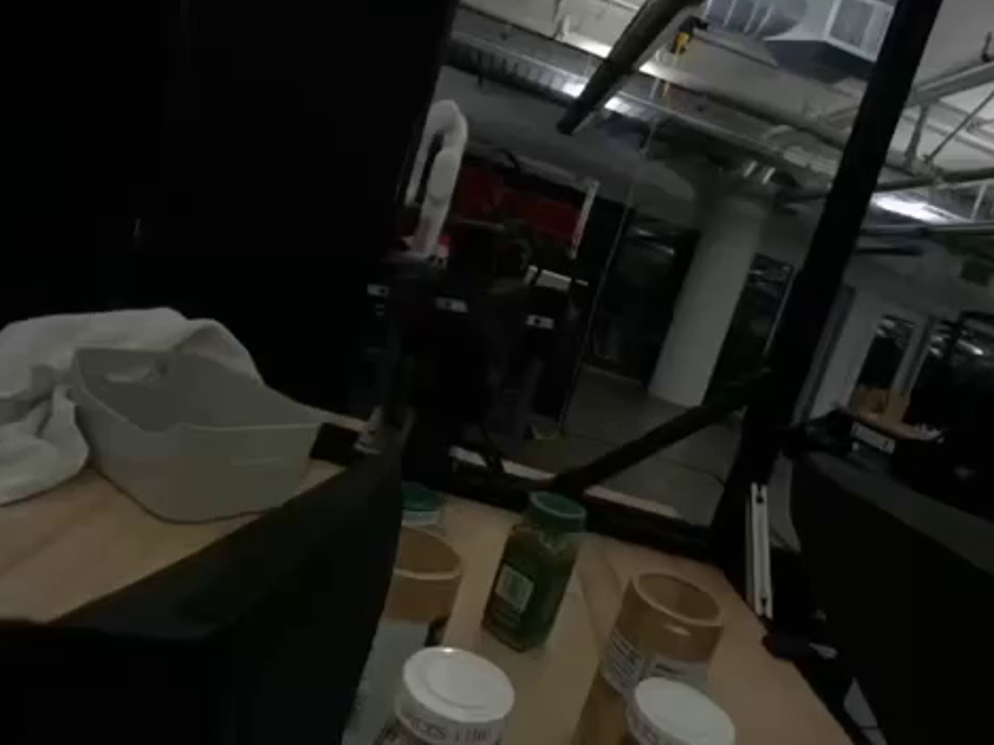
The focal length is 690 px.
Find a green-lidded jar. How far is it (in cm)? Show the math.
Position in the image: (534, 572)
Endpoints: (502, 559), (568, 583)
Span in pixels = √((568 − 502)² + (583 − 559)²) = 70 px
Physical span ≈ 5.2 cm
Distance from the camera = focal length × physical span ÷ span in pixels = 690 × 5.2 ÷ 70 = 51.3 cm
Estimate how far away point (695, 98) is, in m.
4.835
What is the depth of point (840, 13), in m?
3.399
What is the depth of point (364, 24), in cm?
135.8
